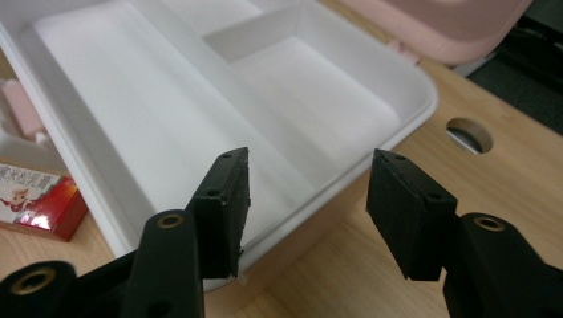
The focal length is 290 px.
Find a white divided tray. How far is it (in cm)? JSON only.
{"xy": [169, 82], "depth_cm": 16.3}
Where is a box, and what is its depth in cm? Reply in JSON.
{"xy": [44, 208], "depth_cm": 19.8}
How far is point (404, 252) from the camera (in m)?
0.08
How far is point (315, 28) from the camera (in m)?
0.19
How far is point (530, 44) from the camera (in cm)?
150.7
